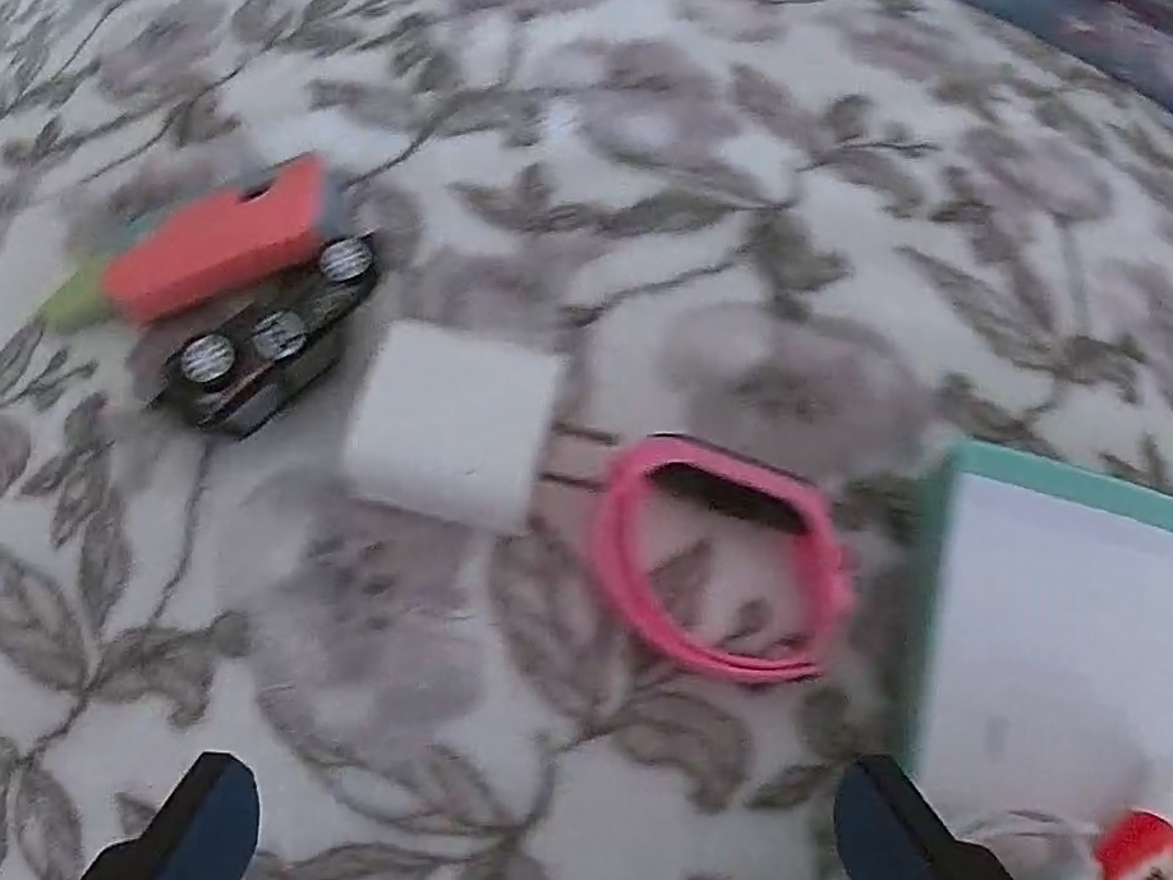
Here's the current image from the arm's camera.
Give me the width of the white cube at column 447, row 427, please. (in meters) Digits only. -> 0.044
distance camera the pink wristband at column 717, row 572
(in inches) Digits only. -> 7.2
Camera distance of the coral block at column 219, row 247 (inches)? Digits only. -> 7.2
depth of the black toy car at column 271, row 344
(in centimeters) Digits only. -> 17.2
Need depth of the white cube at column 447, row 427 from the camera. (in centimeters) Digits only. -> 16.6
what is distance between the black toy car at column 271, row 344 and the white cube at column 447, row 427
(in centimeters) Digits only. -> 4.9
